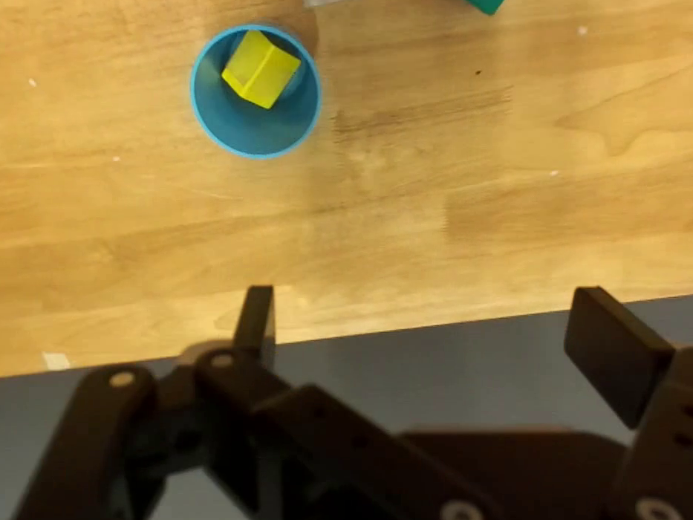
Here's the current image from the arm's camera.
> How far would I have to move to get from the wooden table at pixel (401, 262) to the yellow block at pixel (261, 67) in a straight line? A rough figure will do.
21 centimeters
> Depth reading at point (664, 388)? A rough figure will do.
10 centimeters
> What's the length of the vector from point (183, 57) to point (220, 131)? A rough figure will do.
7 centimeters
> how far away is the wooden table at pixel (401, 262) from the camera in this shot
A rough figure will do.
48 centimeters
> Report the depth value at point (183, 57). A rough figure will do.
38 centimeters
> Which of the two, the yellow block at pixel (261, 67) or point (593, 108), is further from the camera?
Point (593, 108)
> how far away is point (411, 301) from the camera in this shot
A rough figure will do.
50 centimeters
> Checking: how far is point (220, 131) from my camera right now? A rough figure will do.
36 centimeters
